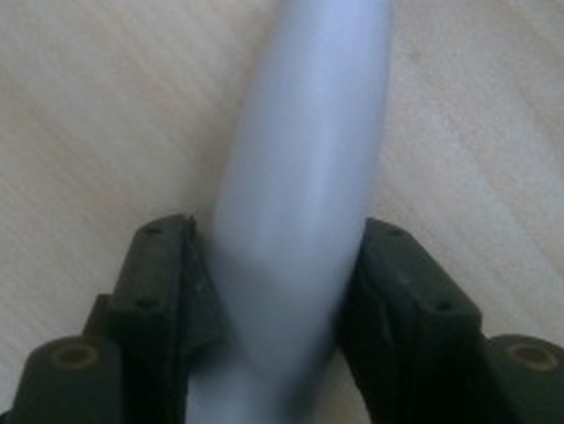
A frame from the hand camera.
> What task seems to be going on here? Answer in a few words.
Gripping a smooth, long object
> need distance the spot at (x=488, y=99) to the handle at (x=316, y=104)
Approximately 4.7 centimetres
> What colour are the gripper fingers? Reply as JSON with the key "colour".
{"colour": "black"}
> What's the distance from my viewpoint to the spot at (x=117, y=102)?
Approximately 10.6 centimetres
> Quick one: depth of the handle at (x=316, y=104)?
Approximately 8.0 centimetres
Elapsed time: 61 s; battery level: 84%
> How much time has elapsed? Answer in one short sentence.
The elapsed time is 61 seconds.
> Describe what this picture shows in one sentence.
Two dark gripper fingers are on either side of a smooth, pale grey, elongated object above a light wood-grain surface.
